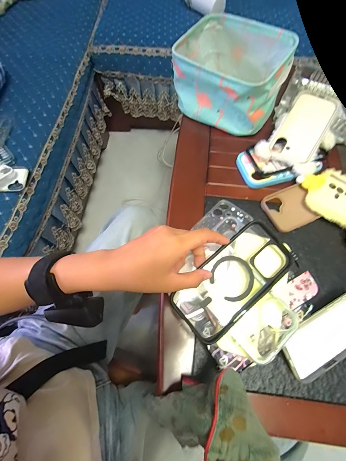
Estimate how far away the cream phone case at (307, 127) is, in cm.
41.1
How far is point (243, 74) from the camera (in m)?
0.39
